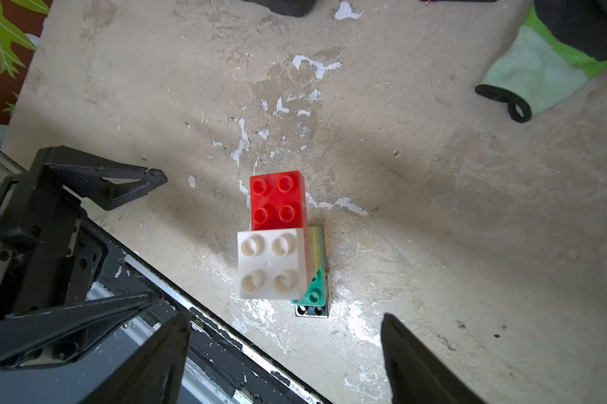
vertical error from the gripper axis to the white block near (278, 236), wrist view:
Up: 2.0 centimetres
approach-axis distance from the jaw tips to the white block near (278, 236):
3.2 centimetres
